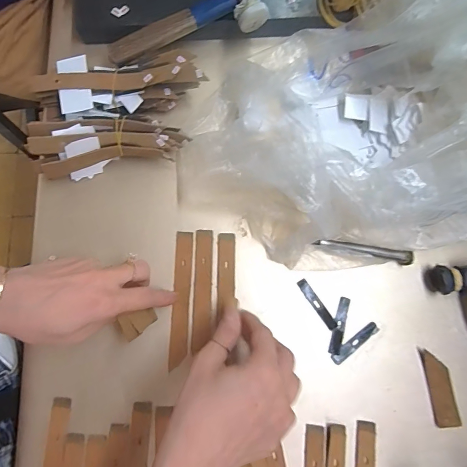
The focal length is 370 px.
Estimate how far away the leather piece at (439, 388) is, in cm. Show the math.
Opposite edges: (430, 352), (450, 428)
True size ≈ 7.3 cm
Apparent size = sqrt((450 - 430)^2 + (428 - 352)^2) = 79 px
Depth = focal length * true size / apparent size = 370 * 7.3 / 79 = 34.2 cm
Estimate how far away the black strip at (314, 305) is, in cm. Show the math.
Opposite edges: (299, 280), (334, 328)
True size ≈ 5.8 cm
Apparent size = sqrt((334 - 299)^2 + (328 - 280)^2) = 59 px
Depth = focal length * true size / apparent size = 370 * 5.8 / 59 = 36.4 cm
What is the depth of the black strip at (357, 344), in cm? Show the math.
Opposite edges: (333, 362), (376, 324)
True size ≈ 5.4 cm
Apparent size = sqrt((376 - 333)^2 + (362 - 324)^2) = 57 px
Depth = focal length * true size / apparent size = 370 * 5.4 / 57 = 35.1 cm
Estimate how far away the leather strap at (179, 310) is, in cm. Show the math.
Opposite edges: (185, 232), (177, 366)
True size ≈ 13.0 cm
Apparent size = sqrt((185 - 177)^2 + (366 - 232)^2) = 134 px
Depth = focal length * true size / apparent size = 370 * 13.0 / 134 = 35.9 cm
